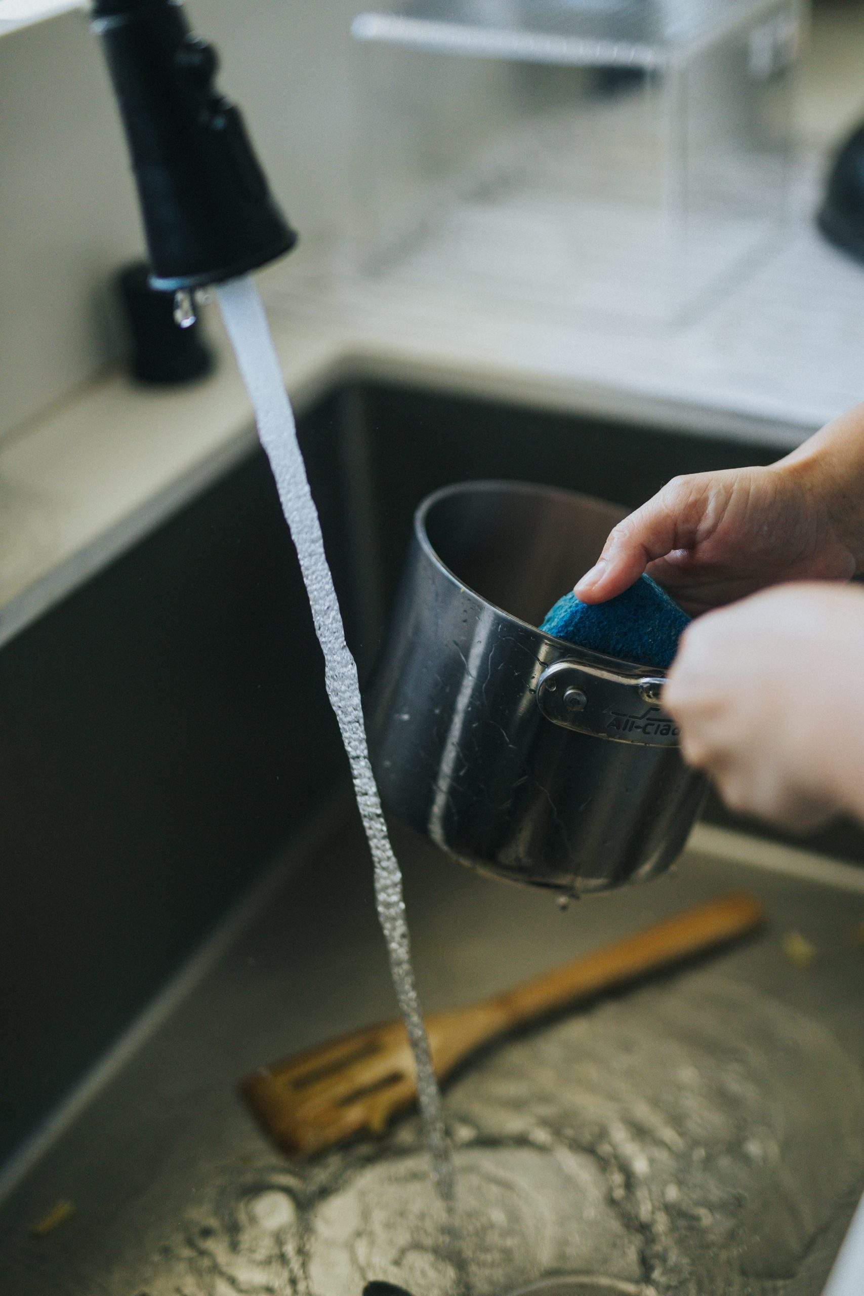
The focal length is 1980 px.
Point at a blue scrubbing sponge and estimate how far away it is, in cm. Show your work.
Location: (622, 623)
Edge pixels: (544, 621), (684, 628)
Apparent span = √((684 - 544)² + (628 - 621)²) = 140 px
Actual span ≈ 5.7 cm
Depth = focal length × actual span / apparent span = 1980 × 5.7 / 140 = 80.6 cm
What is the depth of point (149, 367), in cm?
109.1
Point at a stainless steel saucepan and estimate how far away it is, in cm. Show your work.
Location: (521, 704)
Edge pixels: (443, 490), (591, 891)
Apparent span = √((591 - 443)² + (891 - 490)²) = 427 px
Actual span ≈ 17.6 cm
Depth = focal length × actual span / apparent span = 1980 × 17.6 / 427 = 81.6 cm
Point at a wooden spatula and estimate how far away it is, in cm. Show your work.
Location: (385, 1055)
Edge pixels: (260, 1121), (758, 903)
Apparent span = √((758 - 260)² + (1121 - 903)²) = 544 px
Actual span ≈ 27.7 cm
Depth = focal length × actual span / apparent span = 1980 × 27.7 / 544 = 100.8 cm
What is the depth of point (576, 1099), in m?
1.000
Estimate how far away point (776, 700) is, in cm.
64.6
